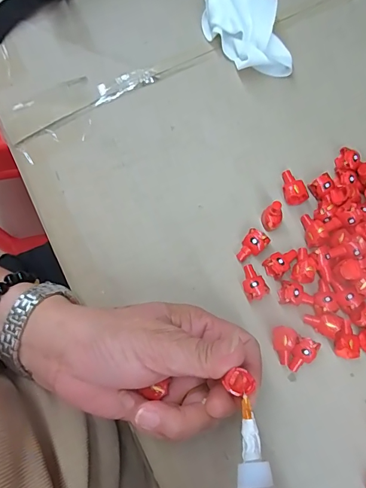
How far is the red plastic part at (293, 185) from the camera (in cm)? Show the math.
Edge pixels: (289, 169), (289, 205)
Real size: about 2.7 cm
Size in pixels = 205 - 169 = 36 px
Focal length: about 380 px
Depth = focal length * real size / size in pixels = 380 * 2.7 / 36 = 28.5 cm
